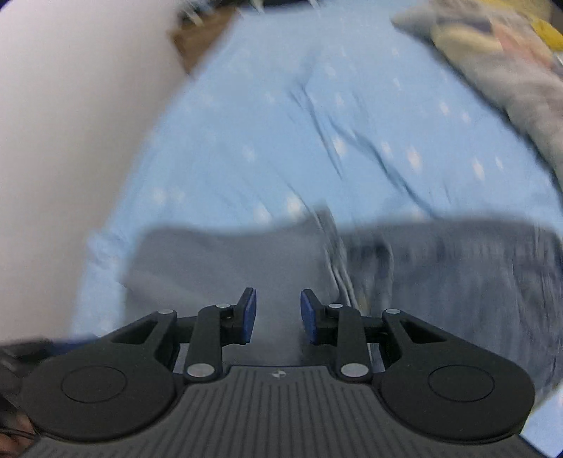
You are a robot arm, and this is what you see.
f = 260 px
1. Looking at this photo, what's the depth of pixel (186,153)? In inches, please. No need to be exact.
18
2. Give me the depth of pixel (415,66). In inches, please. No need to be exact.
17
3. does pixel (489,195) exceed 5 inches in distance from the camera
Yes.
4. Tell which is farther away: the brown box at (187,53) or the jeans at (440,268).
brown box
